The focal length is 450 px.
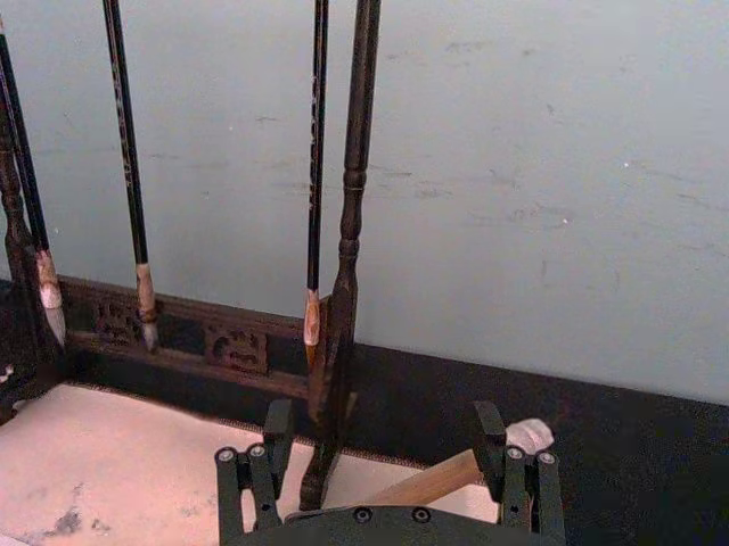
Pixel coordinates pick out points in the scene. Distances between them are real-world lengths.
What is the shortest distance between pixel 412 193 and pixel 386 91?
91 mm

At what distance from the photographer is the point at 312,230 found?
0.257m

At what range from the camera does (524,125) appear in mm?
367

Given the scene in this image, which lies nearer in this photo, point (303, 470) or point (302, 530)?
point (302, 530)

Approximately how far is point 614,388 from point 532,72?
0.293 m

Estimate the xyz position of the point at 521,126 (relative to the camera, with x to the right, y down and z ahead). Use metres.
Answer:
(0.131, -0.121, 0.368)

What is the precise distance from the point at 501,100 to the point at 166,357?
33.0cm

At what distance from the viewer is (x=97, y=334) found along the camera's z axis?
34.1 cm

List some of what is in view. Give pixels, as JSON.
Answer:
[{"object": "handle", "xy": [440, 484]}]

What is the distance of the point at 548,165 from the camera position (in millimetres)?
374

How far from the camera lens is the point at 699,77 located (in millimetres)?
328

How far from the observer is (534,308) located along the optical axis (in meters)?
0.423

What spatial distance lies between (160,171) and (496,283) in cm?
35.7

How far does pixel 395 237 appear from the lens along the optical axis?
0.429 m

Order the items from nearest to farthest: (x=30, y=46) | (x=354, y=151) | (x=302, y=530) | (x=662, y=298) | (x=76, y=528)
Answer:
(x=302, y=530), (x=354, y=151), (x=76, y=528), (x=662, y=298), (x=30, y=46)

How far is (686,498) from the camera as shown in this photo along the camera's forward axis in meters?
0.308

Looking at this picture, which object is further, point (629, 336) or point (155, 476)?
point (629, 336)

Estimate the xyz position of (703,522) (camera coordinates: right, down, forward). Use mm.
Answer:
(224, 164, 292)
